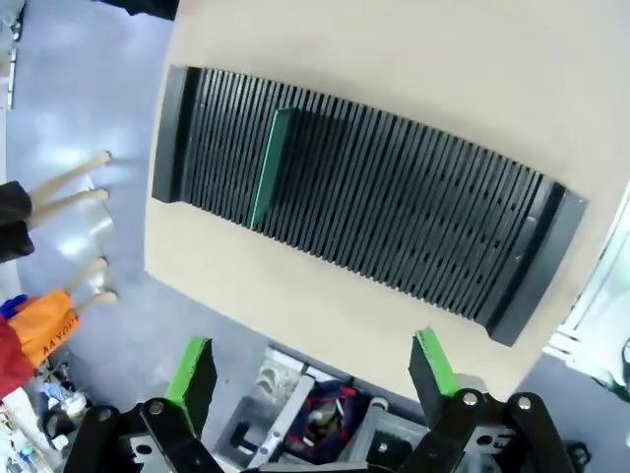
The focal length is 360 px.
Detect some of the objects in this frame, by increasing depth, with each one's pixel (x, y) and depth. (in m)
1. black slotted rack: [463, 228], 0.348 m
2. orange bag: [41, 325], 1.497 m

